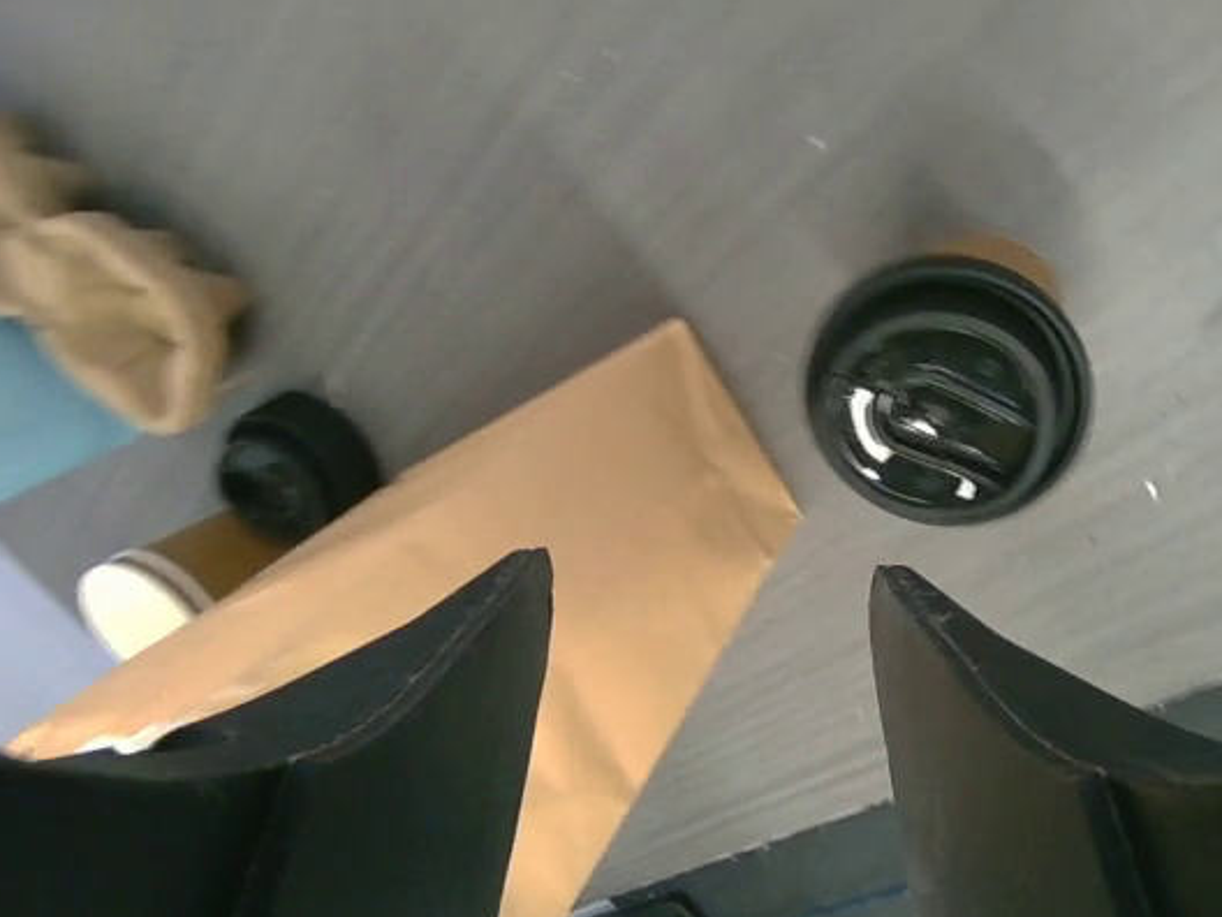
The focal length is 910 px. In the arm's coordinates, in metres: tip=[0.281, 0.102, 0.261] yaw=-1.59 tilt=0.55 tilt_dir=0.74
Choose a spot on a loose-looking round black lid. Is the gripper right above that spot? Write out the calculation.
Loose-looking round black lid: at (950, 378)
Going straight down, the gripper lands at: (904, 336)
Gap right in the picture ~ 0.014 m
Gap up in the picture ~ -0.011 m
Picture right, in the arm's axes = (cos(yaw), sin(yaw)) = (cos(-1.59), sin(-1.59)) = (-0.019, -1.000)
Picture up, in the arm's axes = (-sin(yaw), cos(yaw)) = (1.000, -0.019)
Move = gap right * picture right + gap up * picture up = 0.014 * (-0.019, -1.000) + (-0.011) * (1.000, -0.019) = (-0.011, -0.014) m
New position = tip + move = (0.281, 0.102) + (-0.011, -0.014) = (0.270, 0.088) m
Distance to move = sqrt((-0.011)**2 + (-0.014)**2) = 0.018 m
Lined up (within 0.02 m)? 0.018 < 0.02, so yes
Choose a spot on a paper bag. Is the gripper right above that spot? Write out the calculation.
Paper bag: at (632, 471)
Going straight down, the gripper lands at: (904, 336)
Gap right in the picture ~ -0.102 m
Gap up in the picture ~ -0.073 m
Picture right, in the arm's axes = (cos(yaw), sin(yaw)) = (cos(-1.59), sin(-1.59)) = (-0.019, -1.000)
Picture up, in the arm's axes = (-sin(yaw), cos(yaw)) = (1.000, -0.019)
Move = gap right * picture right + gap up * picture up = -0.102 * (-0.019, -1.000) + (-0.073) * (1.000, -0.019) = (-0.071, 0.103) m
New position = tip + move = (0.281, 0.102) + (-0.071, 0.103) = (0.210, 0.205) m
Distance to move = sqrt((-0.071)**2 + 0.103**2) = 0.125 m
Lined up (within 0.02 m)? 0.125 >= 0.02, so no
